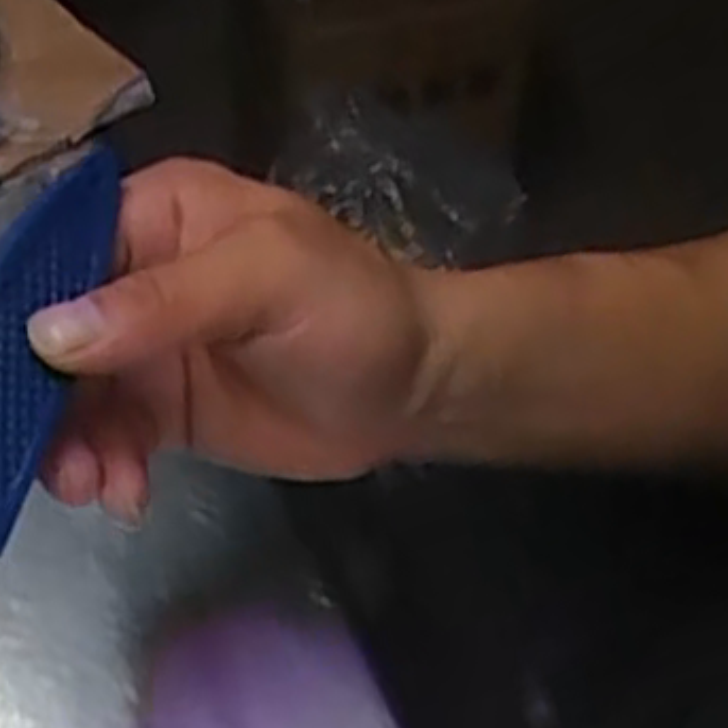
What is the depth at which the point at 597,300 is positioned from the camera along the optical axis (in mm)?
401

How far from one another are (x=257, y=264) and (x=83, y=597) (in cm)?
16.8

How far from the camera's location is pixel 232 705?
0.434 metres

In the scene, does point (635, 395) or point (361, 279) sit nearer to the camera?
point (361, 279)

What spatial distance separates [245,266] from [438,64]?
1.054 meters

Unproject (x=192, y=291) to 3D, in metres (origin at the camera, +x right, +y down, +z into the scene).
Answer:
(-0.041, -0.017, 0.326)

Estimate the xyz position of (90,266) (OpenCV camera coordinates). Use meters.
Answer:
(-0.069, -0.025, 0.339)

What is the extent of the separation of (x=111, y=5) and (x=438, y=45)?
48.5 centimetres

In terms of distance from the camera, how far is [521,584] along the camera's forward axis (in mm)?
515

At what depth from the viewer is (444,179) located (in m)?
1.442

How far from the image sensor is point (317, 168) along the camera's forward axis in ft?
3.846

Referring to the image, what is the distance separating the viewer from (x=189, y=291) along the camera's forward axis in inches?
12.84

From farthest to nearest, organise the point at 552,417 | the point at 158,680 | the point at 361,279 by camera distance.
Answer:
the point at 158,680 → the point at 552,417 → the point at 361,279

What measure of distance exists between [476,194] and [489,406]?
3.667 ft

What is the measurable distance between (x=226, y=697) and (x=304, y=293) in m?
0.163

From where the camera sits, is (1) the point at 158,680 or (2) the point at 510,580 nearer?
(1) the point at 158,680

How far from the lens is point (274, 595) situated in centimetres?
46.0

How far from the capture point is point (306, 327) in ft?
1.093

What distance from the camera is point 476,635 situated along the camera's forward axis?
1.676ft

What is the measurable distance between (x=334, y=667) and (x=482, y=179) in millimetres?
1075

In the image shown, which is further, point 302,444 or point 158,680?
point 158,680

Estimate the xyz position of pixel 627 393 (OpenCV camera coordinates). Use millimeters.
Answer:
(74, 9, 402)

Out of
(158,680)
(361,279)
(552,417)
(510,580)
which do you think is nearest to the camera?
(361,279)
